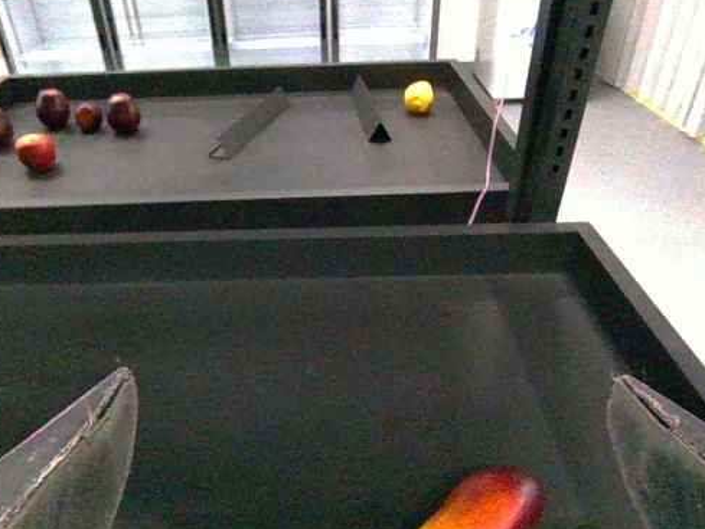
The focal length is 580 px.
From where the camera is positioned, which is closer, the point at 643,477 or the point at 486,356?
the point at 643,477

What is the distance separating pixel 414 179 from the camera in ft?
3.44

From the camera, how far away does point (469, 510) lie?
1.522 feet

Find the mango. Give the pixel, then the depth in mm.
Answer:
(480, 521), 455 mm

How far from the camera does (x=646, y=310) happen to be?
67.4 cm

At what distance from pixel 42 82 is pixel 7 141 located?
0.912 ft

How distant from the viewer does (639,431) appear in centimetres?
9.4

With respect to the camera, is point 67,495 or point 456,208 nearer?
point 67,495

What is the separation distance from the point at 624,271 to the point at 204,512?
0.57 meters

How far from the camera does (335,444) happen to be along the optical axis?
0.58m

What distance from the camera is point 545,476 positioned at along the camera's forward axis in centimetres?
54.8

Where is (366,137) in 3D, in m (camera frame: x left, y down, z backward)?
(-0.029, -0.267, -1.213)

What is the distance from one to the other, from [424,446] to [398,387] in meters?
0.09

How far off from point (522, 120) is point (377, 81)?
76.1 centimetres

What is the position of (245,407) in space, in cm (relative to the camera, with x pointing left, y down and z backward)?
(11.6, 15.5, -61.7)

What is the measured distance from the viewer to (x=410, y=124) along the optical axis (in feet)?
4.20

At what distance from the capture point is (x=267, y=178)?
1059 mm
